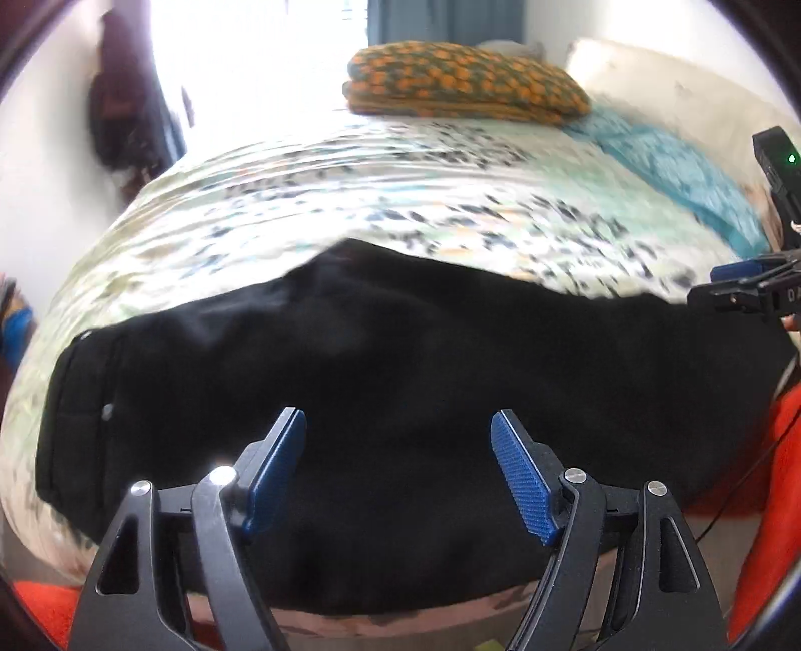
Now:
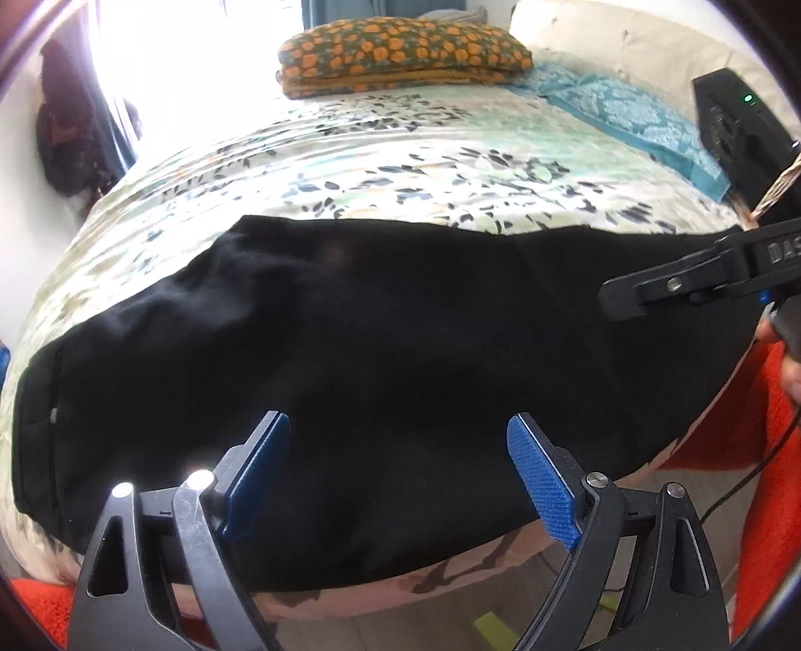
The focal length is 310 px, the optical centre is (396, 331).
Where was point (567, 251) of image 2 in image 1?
[632, 317]
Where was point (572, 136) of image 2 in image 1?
[627, 191]
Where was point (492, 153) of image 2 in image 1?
[560, 204]
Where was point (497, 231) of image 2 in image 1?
[576, 292]
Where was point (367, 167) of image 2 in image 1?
[448, 203]
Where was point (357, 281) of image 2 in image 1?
[466, 327]
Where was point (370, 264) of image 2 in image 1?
[477, 312]
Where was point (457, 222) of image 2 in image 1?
[541, 278]
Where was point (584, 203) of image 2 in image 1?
[642, 268]
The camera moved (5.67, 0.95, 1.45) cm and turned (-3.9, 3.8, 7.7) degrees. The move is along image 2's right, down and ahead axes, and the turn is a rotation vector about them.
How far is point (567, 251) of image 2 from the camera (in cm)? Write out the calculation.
Match in image 1: (632, 317)
Lens distortion: too large to triangulate
Depth by eye ≈ 22.4 cm
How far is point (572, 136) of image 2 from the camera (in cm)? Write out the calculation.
Match in image 1: (627, 191)
Lens distortion: too large to triangulate
Depth by eye ≈ 50.6 cm
